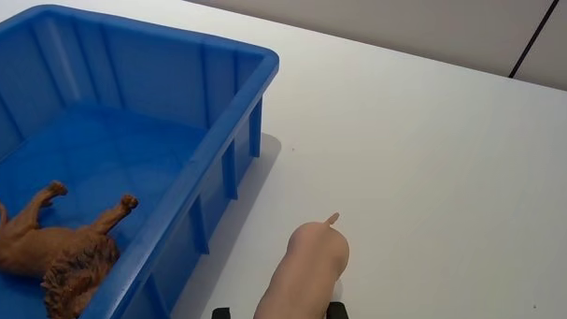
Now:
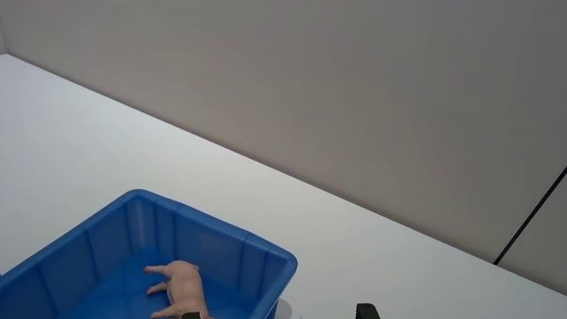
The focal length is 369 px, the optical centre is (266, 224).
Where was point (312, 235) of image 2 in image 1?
[291, 70]
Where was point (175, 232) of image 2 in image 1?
[111, 62]
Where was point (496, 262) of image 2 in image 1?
[511, 75]
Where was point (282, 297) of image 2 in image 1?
[266, 133]
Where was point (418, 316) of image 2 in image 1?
[432, 133]
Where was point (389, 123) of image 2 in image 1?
out of view
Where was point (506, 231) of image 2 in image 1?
[525, 27]
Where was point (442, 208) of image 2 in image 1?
[443, 15]
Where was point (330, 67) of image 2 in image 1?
out of view
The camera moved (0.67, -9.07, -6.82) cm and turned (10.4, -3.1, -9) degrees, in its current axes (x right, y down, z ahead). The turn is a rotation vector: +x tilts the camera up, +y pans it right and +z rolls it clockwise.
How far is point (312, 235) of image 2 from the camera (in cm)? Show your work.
Same point in image 1: (291, 70)
Lens distortion: small
Corrected for the turn = (291, 70) rotated by (-10.4, 3.1, 9) degrees = (327, 150)
Disparity in y = 150 - 235 = -85 px
Pixels from centre = 150 - 224 = -74 px
Depth = (focal length · move down - pixels from centre · move ahead) / disparity = (369 · (-9.07) - (-74) · (-6.82)) / (-85) = (-3346.83 - 504.68) / (-85) = -3851.51 / (-85) = 45.3 cm
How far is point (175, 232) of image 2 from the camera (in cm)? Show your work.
Same point in image 1: (111, 62)
Lens distortion: small
Corrected for the turn = (111, 62) rotated by (-10.4, 3.1, 9) degrees = (163, 120)
Disparity in y = 120 - 232 = -112 px
Pixels from centre = 120 - 224 = -104 px
Depth = (focal length · move down - pixels from centre · move ahead) / disparity = (369 · (-9.07) - (-104) · (-6.82)) / (-112) = (-3346.83 - 709.28) / (-112) = -4056.11 / (-112) = 36.2 cm
